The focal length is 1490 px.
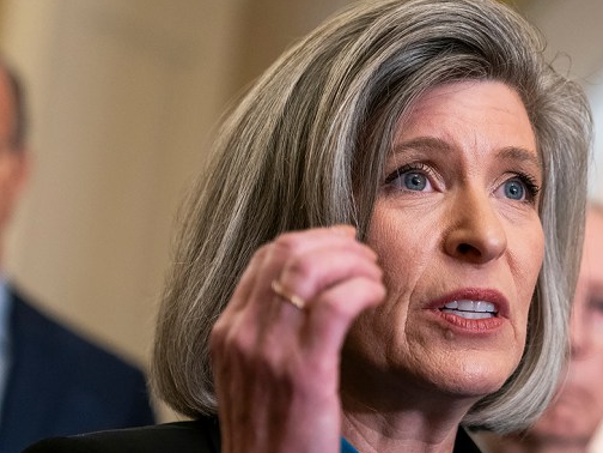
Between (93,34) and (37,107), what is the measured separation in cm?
60

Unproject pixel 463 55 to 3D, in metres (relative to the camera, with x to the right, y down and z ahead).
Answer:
(0.20, -0.21, 1.83)

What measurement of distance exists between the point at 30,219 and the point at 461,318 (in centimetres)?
502

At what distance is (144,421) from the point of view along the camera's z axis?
3.12m

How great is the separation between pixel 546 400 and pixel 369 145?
0.48 meters

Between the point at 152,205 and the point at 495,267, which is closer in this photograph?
the point at 495,267

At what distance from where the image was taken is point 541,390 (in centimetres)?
199

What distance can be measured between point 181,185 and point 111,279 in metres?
0.55

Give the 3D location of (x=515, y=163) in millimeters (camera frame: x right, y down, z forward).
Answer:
(259, -76, 1802)

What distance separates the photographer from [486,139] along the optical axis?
1.77 meters

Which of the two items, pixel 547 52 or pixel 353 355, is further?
pixel 547 52

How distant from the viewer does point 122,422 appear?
3.06 metres

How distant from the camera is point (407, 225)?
1.71 meters

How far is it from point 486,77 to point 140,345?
5.22 metres

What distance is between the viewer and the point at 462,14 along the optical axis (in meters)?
1.84

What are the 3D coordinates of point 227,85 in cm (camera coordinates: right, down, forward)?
(-35, -68, 720)

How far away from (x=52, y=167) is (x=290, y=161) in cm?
493

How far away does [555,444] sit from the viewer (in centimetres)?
287

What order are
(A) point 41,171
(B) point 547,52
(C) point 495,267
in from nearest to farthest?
1. (C) point 495,267
2. (B) point 547,52
3. (A) point 41,171

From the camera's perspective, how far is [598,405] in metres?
2.93

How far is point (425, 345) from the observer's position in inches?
65.9

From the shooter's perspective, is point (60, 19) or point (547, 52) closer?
point (547, 52)

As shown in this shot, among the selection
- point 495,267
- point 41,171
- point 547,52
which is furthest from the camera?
point 41,171
